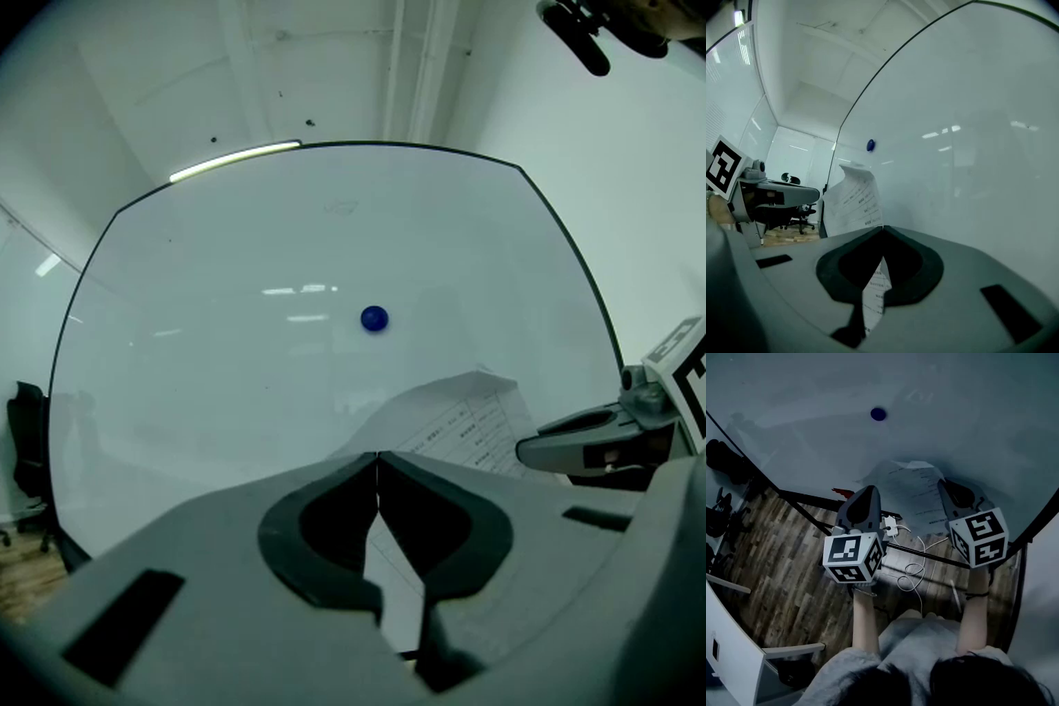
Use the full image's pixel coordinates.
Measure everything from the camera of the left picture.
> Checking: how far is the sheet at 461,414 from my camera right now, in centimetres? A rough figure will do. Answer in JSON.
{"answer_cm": 18}
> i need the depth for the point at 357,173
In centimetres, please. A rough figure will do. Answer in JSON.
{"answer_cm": 31}
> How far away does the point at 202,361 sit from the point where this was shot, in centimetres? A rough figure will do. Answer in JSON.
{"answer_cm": 22}
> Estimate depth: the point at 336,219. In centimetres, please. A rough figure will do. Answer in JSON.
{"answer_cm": 27}
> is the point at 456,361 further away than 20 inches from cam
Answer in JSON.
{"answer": false}
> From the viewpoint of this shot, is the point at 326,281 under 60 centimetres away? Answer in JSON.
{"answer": true}
